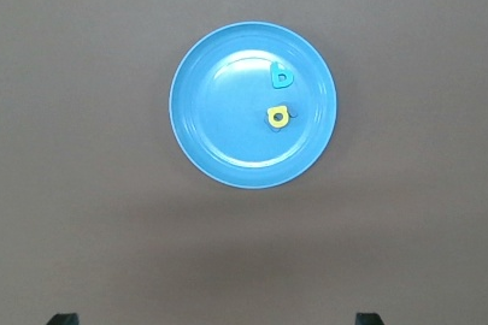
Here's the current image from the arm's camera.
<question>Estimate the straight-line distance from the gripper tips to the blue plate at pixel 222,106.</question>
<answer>42.1 cm</answer>
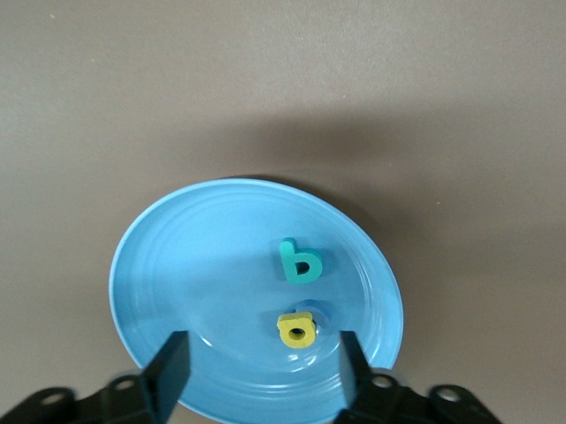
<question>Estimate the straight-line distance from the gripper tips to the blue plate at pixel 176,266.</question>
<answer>10.2 cm</answer>
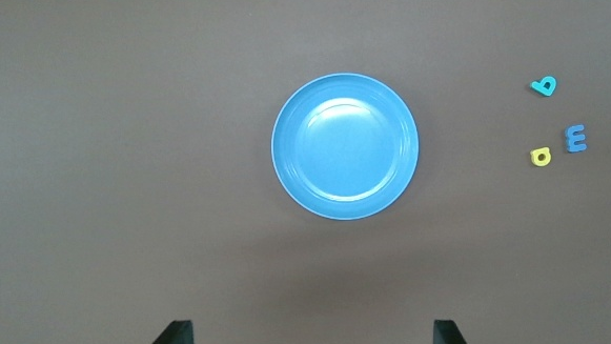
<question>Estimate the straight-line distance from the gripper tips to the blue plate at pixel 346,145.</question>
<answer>41.5 cm</answer>
